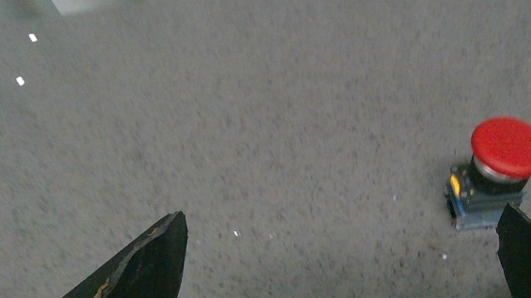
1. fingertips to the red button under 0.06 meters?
No.
